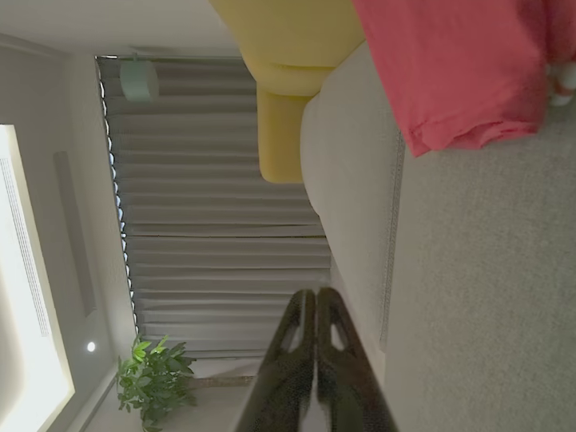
At what distance from the camera does the point at (447, 71) appear? (Unit: centimetres) Round it.
approximately 19 cm

Which is nearer to us in this shot, the point at (24, 36) or the garment seen at (463, 39)?
the garment seen at (463, 39)

Guess how far the point at (125, 302) is from the lens. (Unit: centimetres) Round it.
approximately 394 cm

For this image, determine the depth of the point at (59, 331). (Unit: centimetres) Round it.
approximately 319 cm

From the camera, how far is the point at (136, 40)? (Unit: centimetres) Round it.
approximately 281 cm

